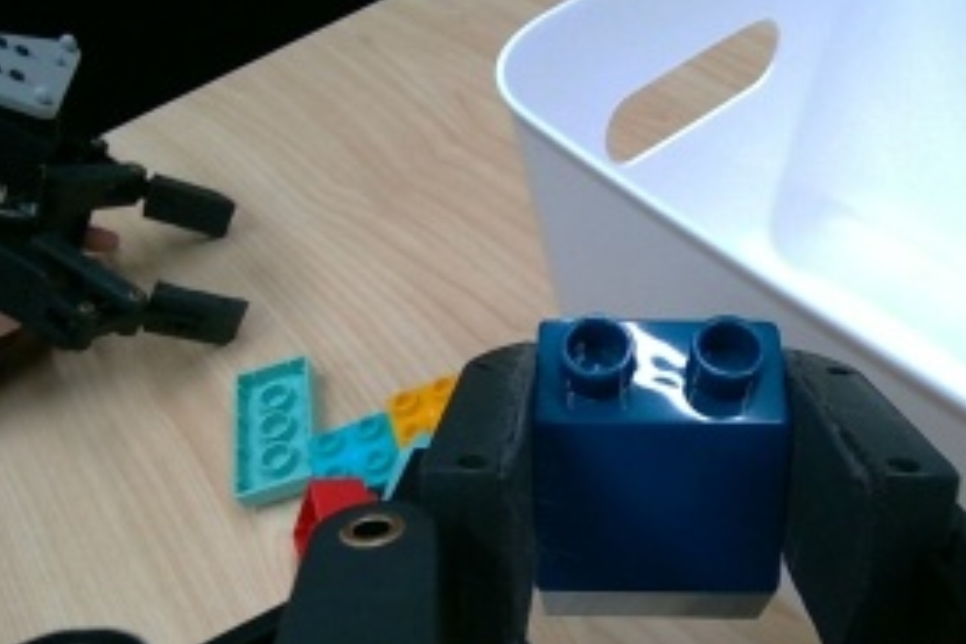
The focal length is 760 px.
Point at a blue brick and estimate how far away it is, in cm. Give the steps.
Pixel: (271, 397)
Endpoints: (236, 430), (313, 430)
Apparent span = 313 - 236 = 77 px
Real span ~ 3.3 cm
Depth = focal length * real span / apparent span = 760 * 3.3 / 77 = 32.6 cm
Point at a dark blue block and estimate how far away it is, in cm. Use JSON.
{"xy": [659, 393], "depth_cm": 9.6}
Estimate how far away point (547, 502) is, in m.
0.098
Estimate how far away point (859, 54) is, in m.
0.290
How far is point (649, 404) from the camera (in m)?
0.095
